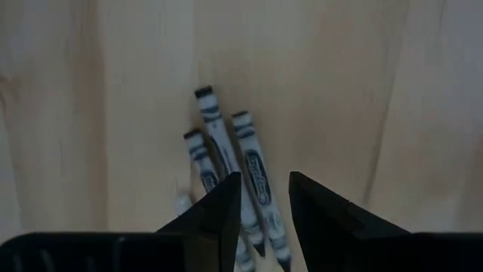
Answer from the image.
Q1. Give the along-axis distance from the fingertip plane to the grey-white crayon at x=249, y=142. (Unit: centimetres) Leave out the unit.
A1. 1.1

